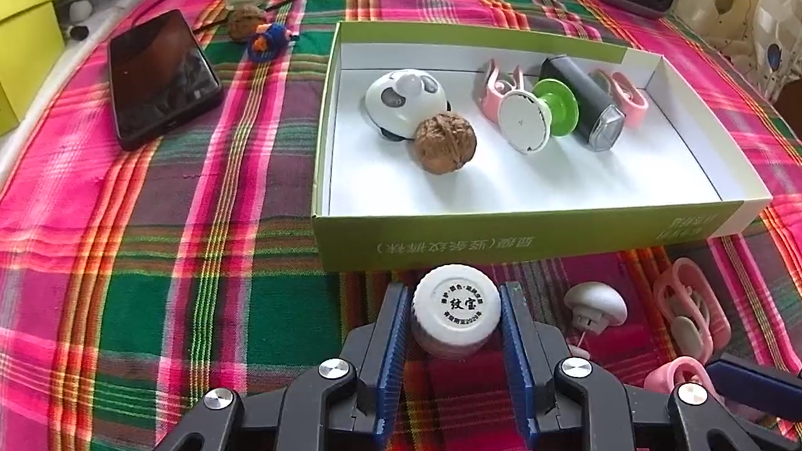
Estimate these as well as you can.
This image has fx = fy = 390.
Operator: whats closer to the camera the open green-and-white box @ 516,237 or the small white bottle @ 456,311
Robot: The small white bottle
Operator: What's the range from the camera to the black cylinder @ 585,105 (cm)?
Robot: 20.8 cm
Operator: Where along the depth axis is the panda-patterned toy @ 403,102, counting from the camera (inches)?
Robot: 7.4 in
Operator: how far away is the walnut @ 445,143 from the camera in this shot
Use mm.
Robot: 173 mm
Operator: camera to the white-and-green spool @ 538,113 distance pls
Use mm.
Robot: 183 mm
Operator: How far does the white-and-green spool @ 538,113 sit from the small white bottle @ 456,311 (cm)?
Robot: 11.2 cm
